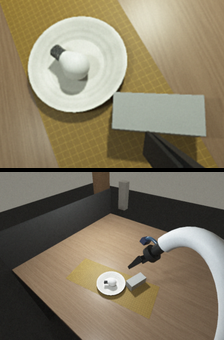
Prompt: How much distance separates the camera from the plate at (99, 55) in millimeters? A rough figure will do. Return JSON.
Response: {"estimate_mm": 408}

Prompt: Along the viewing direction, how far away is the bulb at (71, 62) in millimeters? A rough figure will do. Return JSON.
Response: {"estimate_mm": 353}

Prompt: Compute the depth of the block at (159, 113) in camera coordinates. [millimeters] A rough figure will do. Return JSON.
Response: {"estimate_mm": 334}

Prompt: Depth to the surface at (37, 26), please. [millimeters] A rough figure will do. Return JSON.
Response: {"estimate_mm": 435}

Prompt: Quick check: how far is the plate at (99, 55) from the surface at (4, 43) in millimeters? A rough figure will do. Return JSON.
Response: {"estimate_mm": 216}

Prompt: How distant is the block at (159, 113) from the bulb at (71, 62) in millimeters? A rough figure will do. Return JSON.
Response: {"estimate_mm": 159}

